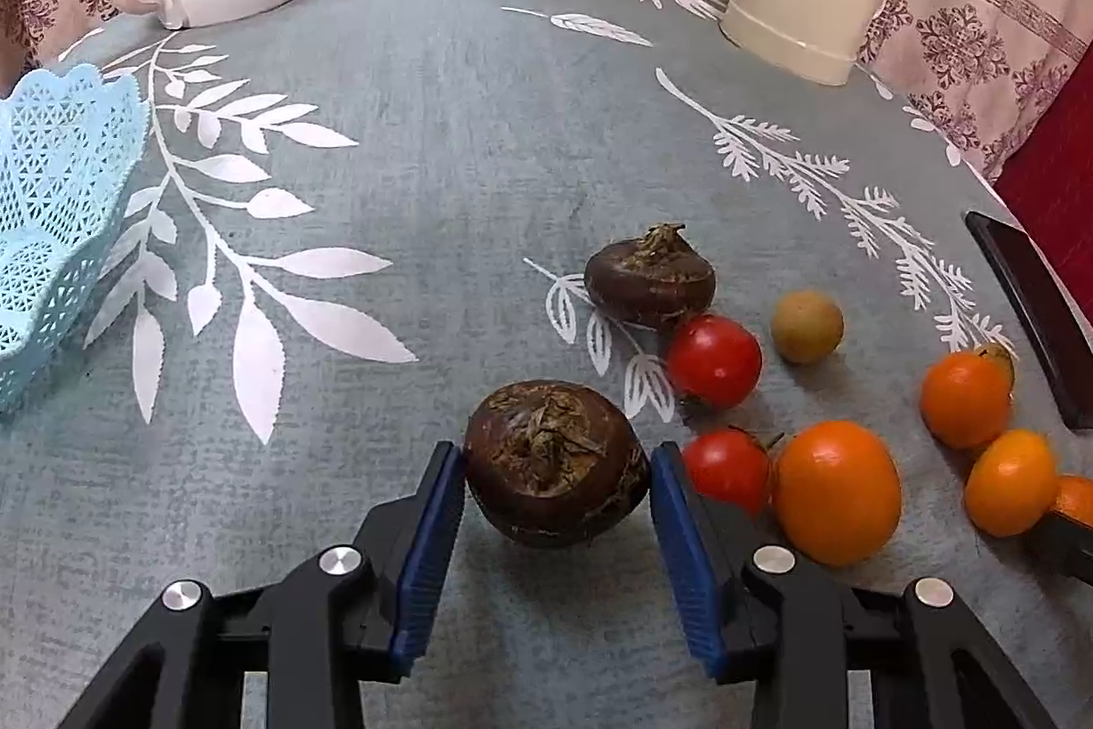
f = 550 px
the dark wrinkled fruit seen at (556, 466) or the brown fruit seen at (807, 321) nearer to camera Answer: The dark wrinkled fruit
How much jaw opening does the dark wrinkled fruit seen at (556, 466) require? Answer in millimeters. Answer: 37mm
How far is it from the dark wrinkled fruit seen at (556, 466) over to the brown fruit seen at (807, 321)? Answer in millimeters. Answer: 111mm
